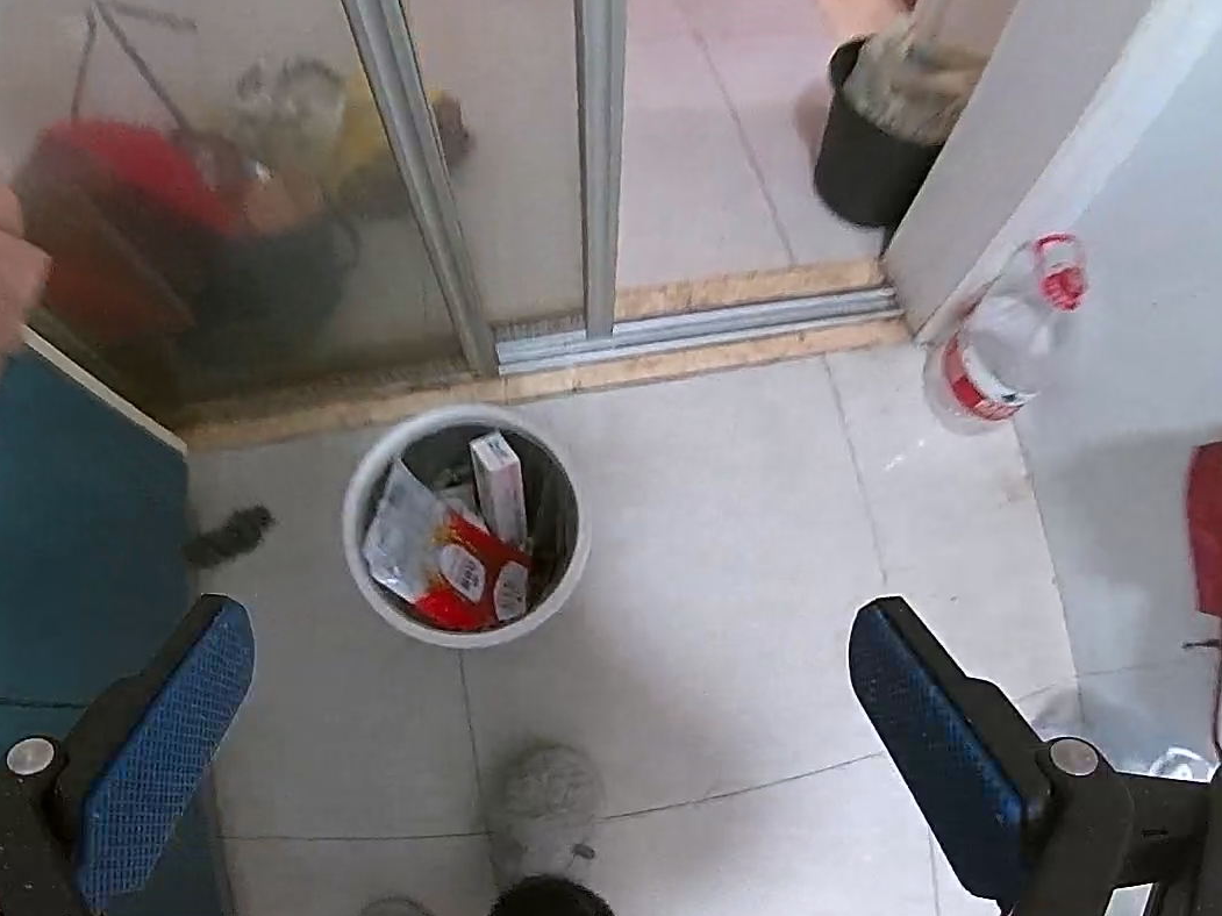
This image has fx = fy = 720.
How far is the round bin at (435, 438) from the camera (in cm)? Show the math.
Real size: about 24.6 cm
Edges: (349, 569), (576, 489)
Size in the image = sqrt((576 - 349)^2 + (569 - 489)^2) = 241 px
Depth = focal length * real size / size in the image = 720 * 24.6 / 241 = 73.5 cm
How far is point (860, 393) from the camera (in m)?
0.994
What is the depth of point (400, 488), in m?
0.741
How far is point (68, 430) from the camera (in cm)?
61.8
